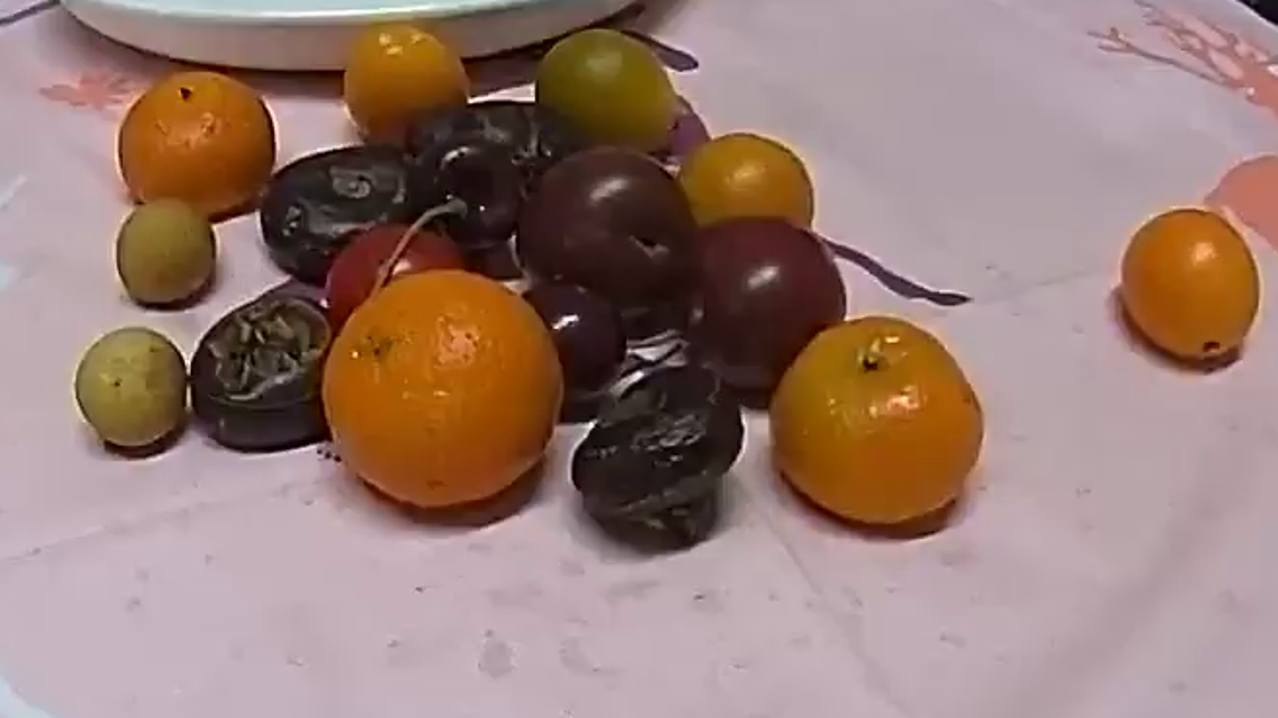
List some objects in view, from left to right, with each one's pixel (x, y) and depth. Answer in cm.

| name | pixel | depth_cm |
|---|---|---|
| yellow-green round fruit | [131, 384] | 23.7 |
| yellow-green round fruit | [166, 248] | 27.9 |
| orange fruit | [203, 139] | 30.2 |
| dark dried date | [255, 378] | 24.2 |
| dark dried date | [316, 205] | 29.1 |
| red cherry | [376, 255] | 26.5 |
| orange fruit | [397, 74] | 32.2 |
| orange fruit | [442, 390] | 21.5 |
| yellow-green round fruit | [607, 82] | 32.4 |
| dark dried date | [652, 467] | 21.7 |
| orange fruit | [742, 174] | 28.1 |
| orange fruit | [876, 423] | 22.1 |
| orange fruit | [1189, 283] | 26.5 |

